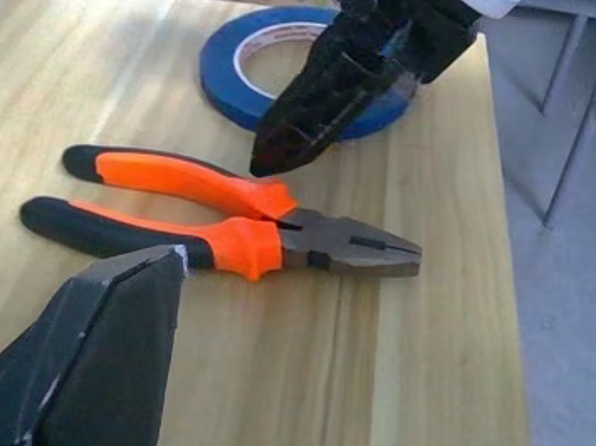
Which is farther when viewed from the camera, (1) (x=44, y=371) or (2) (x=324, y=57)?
(2) (x=324, y=57)

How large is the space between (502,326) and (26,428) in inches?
8.13

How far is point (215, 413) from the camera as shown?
0.714 ft

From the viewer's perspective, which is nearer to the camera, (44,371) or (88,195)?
(44,371)

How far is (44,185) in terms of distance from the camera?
0.953ft

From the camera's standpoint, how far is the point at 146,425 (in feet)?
0.287

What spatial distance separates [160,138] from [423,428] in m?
0.180

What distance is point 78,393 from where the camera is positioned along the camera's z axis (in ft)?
0.225

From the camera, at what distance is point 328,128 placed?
0.262 meters

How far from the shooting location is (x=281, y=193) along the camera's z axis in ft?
0.861

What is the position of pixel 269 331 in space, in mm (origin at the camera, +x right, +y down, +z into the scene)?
(-10, 39, 240)

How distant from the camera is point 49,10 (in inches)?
15.62

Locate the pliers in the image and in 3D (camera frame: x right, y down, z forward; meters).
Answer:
(222, 233), at (-0.028, 0.004, 0.250)

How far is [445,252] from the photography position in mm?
267

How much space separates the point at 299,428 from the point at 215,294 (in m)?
0.062

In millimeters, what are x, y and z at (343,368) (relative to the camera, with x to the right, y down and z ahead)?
(16, 50, 229)

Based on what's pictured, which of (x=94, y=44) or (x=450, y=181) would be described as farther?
(x=94, y=44)

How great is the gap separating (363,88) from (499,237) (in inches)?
3.38
